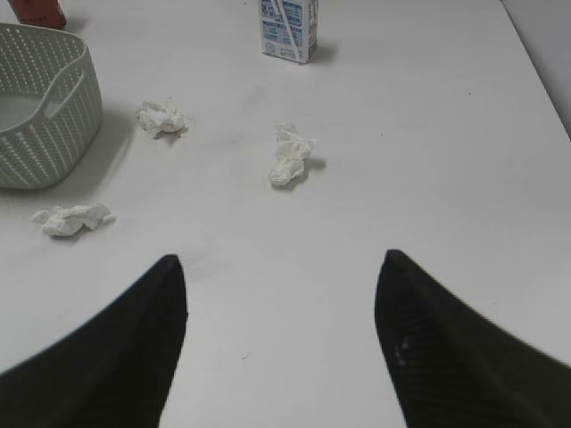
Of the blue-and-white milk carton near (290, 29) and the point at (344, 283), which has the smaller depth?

The point at (344, 283)

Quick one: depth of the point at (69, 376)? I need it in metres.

0.067 m

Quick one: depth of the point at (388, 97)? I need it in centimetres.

46.9 cm

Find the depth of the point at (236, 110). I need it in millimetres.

473 mm

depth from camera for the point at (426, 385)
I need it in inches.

3.5 in

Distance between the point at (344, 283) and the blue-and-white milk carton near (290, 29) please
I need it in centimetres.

29.5 cm

